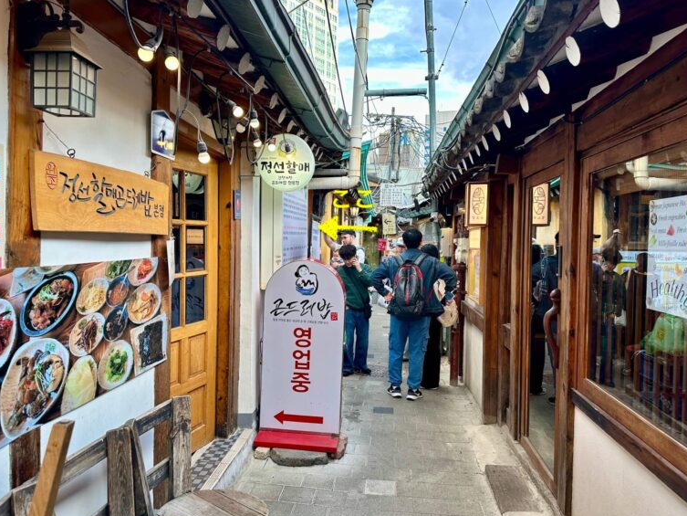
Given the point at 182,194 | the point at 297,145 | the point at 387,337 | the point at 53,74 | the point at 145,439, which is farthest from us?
the point at 387,337

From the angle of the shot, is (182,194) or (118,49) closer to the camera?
(118,49)

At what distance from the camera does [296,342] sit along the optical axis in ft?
15.3

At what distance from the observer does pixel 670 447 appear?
2.23 m

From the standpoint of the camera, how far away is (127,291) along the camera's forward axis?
282cm

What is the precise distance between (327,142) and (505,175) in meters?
2.30

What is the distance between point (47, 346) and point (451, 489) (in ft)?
11.1

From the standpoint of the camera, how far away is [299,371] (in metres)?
4.63

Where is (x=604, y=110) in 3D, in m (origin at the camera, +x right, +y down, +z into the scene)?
(1.53, -0.87, 2.91)

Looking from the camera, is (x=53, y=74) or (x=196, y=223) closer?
(x=53, y=74)

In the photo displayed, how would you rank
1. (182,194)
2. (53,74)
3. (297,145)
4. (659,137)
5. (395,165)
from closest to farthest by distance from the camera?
1. (53,74)
2. (659,137)
3. (182,194)
4. (297,145)
5. (395,165)

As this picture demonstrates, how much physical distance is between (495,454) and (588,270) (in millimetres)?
2413

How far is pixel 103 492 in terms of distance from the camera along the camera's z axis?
2669 millimetres

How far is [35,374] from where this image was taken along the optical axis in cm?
210

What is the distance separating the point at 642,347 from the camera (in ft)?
8.87

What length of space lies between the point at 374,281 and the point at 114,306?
4.38m

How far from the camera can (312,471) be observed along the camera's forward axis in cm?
446

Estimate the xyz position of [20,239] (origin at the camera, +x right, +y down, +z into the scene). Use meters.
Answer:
(-1.31, -0.07, 2.00)

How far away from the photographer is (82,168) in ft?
7.71

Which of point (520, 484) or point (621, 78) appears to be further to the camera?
point (520, 484)

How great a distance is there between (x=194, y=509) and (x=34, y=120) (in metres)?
2.08

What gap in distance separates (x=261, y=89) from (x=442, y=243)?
800cm

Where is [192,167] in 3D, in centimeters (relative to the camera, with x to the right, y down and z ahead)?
(-127, -76, 416)
